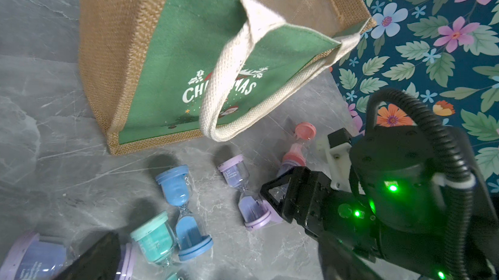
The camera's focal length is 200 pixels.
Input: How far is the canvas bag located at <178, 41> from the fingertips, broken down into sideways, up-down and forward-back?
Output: left by 1.2 inches; up by 2.9 inches; forward by 3.3 inches
